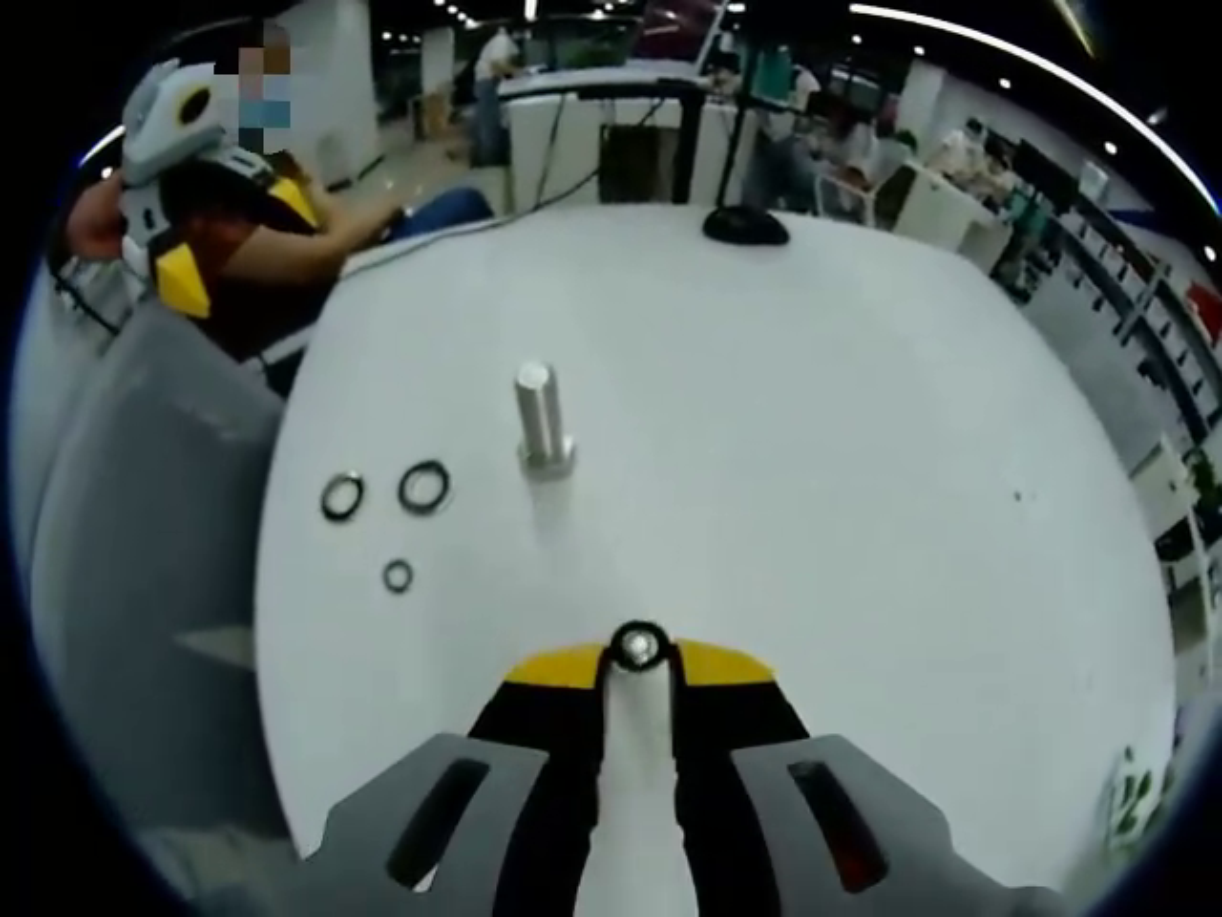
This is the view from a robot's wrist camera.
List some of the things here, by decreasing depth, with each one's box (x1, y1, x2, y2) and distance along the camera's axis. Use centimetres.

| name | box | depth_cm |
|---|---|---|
| black round stand base | [703, 204, 790, 246] | 37.6 |
| silver metal bolt | [516, 361, 575, 480] | 20.7 |
| silver metal bolt | [621, 630, 661, 667] | 12.3 |

